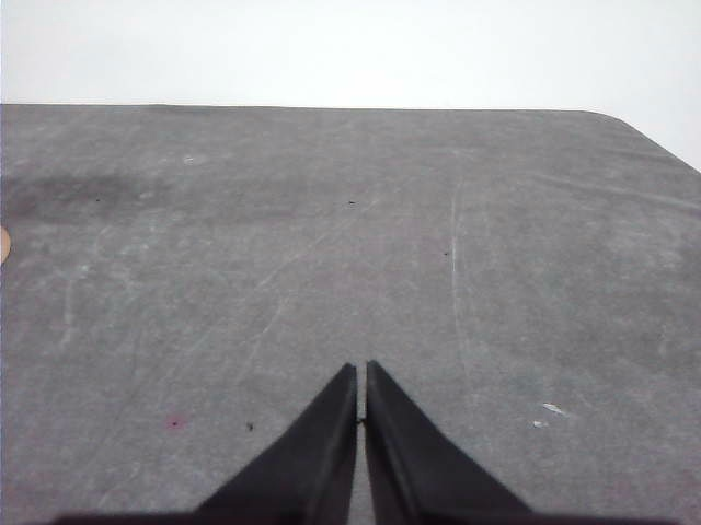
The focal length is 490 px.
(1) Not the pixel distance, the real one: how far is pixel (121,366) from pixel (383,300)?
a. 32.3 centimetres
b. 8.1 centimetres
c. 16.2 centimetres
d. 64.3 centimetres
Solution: c
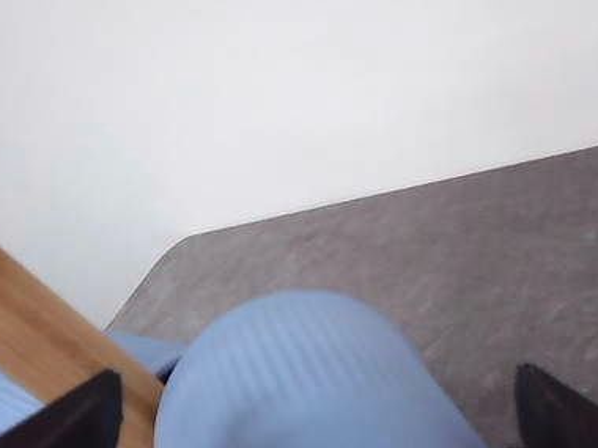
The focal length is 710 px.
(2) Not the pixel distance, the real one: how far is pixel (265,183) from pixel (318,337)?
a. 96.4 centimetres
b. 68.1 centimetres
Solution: b
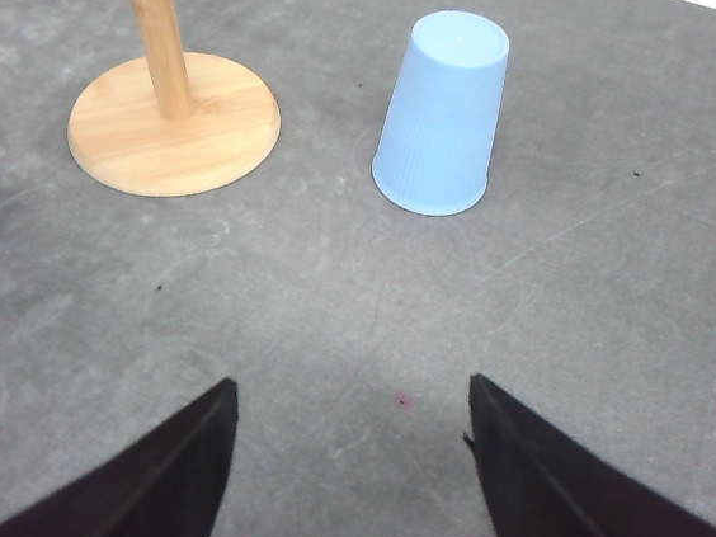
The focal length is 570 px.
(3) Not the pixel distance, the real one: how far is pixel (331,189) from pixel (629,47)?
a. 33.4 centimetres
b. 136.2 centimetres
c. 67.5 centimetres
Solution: a
